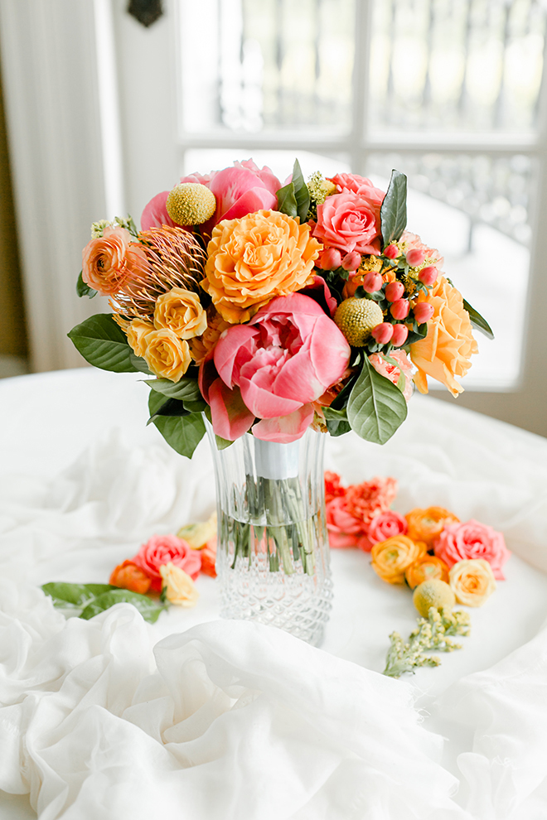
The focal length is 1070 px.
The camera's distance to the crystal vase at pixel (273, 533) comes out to 0.924 meters.
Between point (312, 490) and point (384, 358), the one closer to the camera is point (384, 358).
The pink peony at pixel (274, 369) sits 0.777 meters from the camera.
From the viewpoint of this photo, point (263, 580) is 0.938 meters away.
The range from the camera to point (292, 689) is 0.772 meters.
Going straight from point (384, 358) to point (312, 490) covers 0.182 meters.
